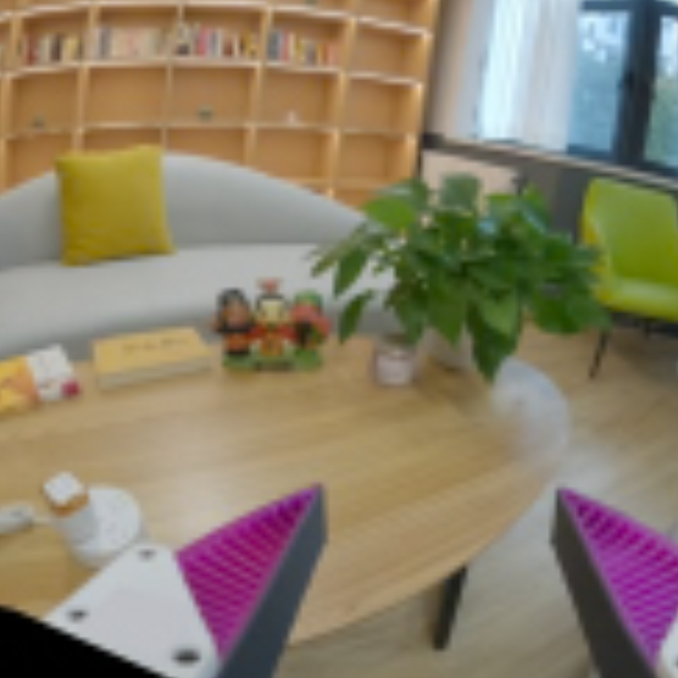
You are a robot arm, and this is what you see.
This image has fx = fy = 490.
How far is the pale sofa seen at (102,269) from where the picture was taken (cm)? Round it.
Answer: It's about 135 cm away.
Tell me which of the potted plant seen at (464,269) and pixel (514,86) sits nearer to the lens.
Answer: The potted plant seen at (464,269) is nearer.
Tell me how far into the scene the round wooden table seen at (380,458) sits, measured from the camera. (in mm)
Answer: About 618 mm.
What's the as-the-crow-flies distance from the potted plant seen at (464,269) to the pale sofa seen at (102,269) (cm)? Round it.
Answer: Best guess: 114 cm.
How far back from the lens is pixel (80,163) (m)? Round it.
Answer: It's roughly 1.35 m from the lens.
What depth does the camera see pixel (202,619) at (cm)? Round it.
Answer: Close to 9 cm.
